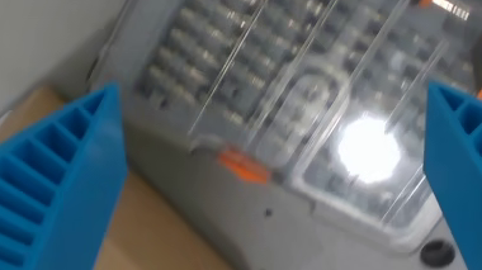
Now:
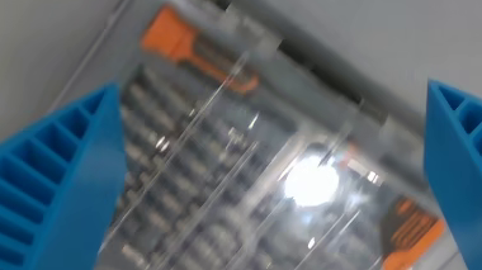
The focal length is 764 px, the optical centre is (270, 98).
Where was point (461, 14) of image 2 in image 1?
out of view
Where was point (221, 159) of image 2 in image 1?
[308, 8]
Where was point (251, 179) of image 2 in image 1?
[339, 26]
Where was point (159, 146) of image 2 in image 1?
[247, 0]
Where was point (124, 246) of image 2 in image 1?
[224, 110]
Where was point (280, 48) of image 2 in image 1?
out of view
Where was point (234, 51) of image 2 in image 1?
out of view
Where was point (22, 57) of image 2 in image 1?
out of view
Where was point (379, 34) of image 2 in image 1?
out of view
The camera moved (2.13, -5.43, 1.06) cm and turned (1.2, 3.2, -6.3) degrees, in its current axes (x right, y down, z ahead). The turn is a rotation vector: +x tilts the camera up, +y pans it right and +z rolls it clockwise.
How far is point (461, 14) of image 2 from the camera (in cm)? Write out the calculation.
Same point in image 1: out of view, so can't triangulate
Estimated depth ≈ 30.8 cm
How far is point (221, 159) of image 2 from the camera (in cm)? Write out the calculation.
Same point in image 1: (308, 8)
Lens distortion: small
Without the rotation = (308, 8) rotated by (-1.2, -3.2, 6.3) degrees = (274, 27)
Parallax in y = 27 - 159 = -132 px
Pixels from centre = 27 - 98 = -71 px
Depth = (focal length × move down - pixels from centre × move ahead) / parallax = (764 × (-5.43) - (-71) × 1.06) / (-132) = (-4148.52 - (-75.26)) / (-132) = -4073.26 / (-132) = 30.9 cm
